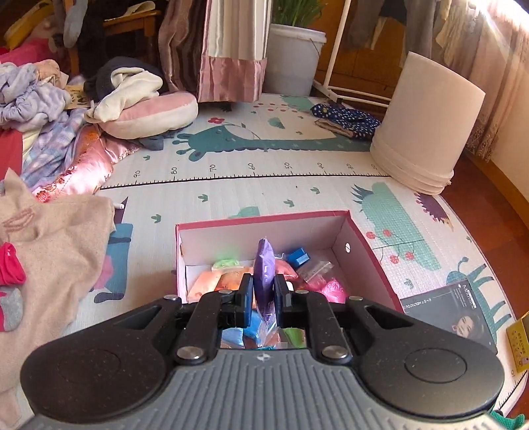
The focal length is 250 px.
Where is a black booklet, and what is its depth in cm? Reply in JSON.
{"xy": [450, 308], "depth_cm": 35.7}
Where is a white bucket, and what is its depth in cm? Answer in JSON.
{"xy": [294, 48], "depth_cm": 93.0}
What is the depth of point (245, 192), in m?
0.564
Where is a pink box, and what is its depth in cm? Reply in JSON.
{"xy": [329, 235], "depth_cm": 43.7}
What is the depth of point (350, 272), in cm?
41.0
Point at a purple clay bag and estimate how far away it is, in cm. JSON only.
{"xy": [265, 260], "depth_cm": 14.2}
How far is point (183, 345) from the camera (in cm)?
6.2
